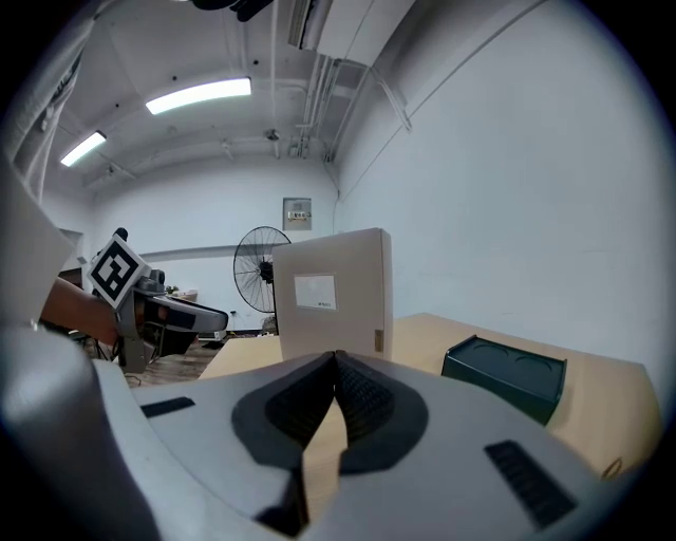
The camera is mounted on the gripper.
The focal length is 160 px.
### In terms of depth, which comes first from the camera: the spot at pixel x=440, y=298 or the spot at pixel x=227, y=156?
The spot at pixel x=440, y=298.

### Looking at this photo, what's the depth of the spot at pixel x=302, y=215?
8 ft.

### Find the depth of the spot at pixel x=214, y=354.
5 ft.

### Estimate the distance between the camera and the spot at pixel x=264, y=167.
7 ft.

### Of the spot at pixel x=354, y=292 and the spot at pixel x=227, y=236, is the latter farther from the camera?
Yes.

